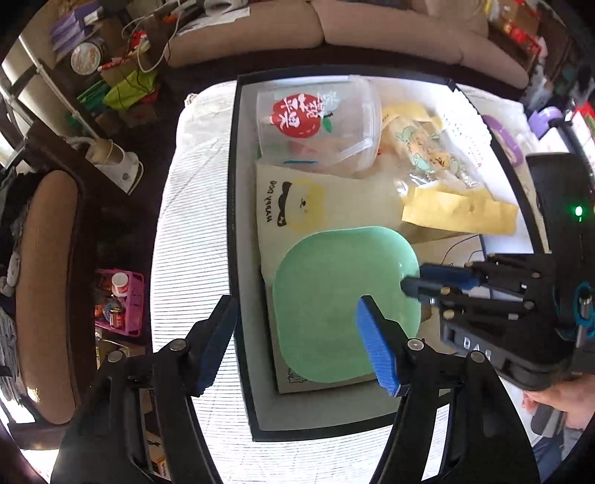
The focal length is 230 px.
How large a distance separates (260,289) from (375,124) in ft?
0.584

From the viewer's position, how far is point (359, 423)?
0.348ft

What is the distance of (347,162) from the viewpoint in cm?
21.7

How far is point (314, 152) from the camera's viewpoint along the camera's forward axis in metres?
0.216

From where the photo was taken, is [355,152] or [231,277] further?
[355,152]

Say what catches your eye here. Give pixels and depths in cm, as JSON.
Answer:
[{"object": "mint-green plate", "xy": [334, 298], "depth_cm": 18.5}, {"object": "white striped cloth", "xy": [193, 231], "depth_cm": 27.6}, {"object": "dog cartoon", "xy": [297, 201], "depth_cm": 22.0}, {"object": "shallow black-rimmed tray", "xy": [238, 208], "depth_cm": 16.4}, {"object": "red apple label", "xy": [308, 119], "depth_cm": 18.9}, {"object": "yellow paper envelope", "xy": [461, 212], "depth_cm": 16.5}]

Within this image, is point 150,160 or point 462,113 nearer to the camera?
point 462,113

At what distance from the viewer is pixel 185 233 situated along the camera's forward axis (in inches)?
10.86

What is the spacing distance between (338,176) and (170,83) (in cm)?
95.7

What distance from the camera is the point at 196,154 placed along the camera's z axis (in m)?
0.315

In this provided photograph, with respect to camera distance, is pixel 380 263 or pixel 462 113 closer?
pixel 380 263

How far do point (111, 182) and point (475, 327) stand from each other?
0.943 meters

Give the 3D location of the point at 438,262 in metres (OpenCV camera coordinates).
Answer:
(0.155, 0.024, 0.213)

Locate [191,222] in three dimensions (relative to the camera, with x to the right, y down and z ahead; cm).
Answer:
(-13.6, -2.4, 28.1)

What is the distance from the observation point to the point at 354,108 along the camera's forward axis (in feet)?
0.588

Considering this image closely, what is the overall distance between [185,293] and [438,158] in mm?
345

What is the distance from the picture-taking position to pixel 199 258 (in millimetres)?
264

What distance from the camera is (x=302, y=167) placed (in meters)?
0.228
